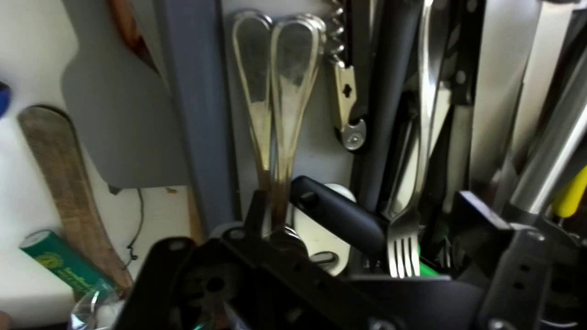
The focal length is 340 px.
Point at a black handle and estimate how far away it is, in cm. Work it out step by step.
Location: (339, 211)
Edges: (330, 232), (348, 198)
Apparent span = sqrt((348 - 330)^2 + (232 - 198)^2) = 38 px
Real span ≈ 2.6 cm
Distance = focal length * real span / apparent span = 340 * 2.6 / 38 = 23.3 cm
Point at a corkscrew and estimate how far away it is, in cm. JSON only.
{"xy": [346, 92], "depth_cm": 19.3}
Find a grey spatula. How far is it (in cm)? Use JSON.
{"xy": [119, 115], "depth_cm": 18.6}
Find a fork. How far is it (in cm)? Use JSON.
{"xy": [406, 239], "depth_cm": 24.0}
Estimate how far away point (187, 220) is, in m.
0.26
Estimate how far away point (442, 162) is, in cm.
23.4
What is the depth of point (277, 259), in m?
0.09
